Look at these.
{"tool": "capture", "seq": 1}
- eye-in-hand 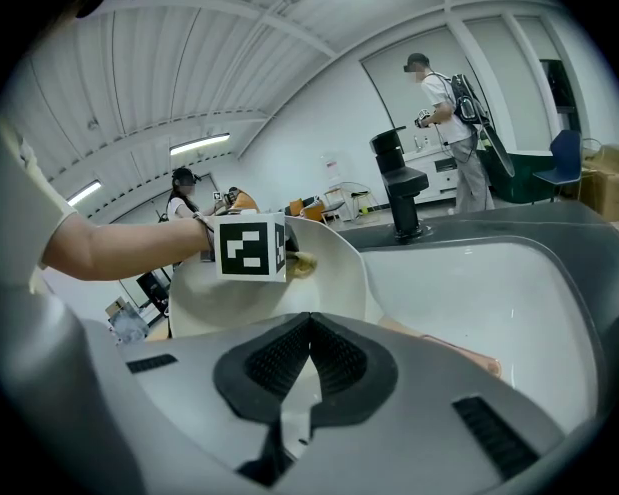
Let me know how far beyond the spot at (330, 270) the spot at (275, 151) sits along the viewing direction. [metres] 2.92
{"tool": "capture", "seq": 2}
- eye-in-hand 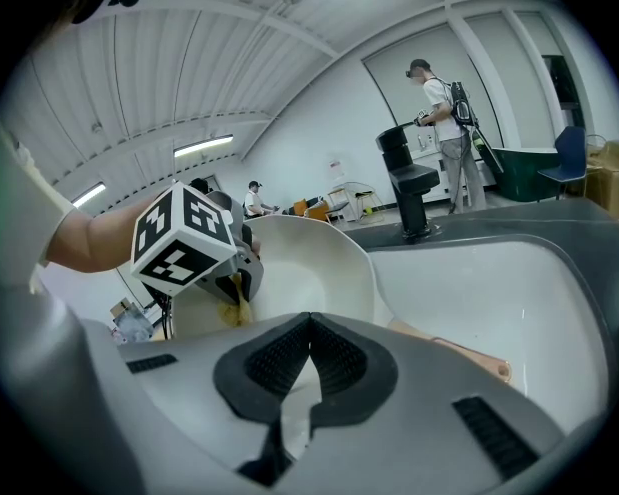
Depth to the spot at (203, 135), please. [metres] 2.20
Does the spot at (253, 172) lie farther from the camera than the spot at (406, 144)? Yes.
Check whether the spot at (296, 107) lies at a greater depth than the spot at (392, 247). Yes.
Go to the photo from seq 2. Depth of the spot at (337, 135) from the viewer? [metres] 2.35
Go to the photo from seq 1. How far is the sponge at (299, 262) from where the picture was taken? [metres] 0.33
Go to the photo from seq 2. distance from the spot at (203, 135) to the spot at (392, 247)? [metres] 3.71
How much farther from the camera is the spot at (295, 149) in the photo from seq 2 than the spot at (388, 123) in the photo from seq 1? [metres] 1.18
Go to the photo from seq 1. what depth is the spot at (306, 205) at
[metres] 3.49
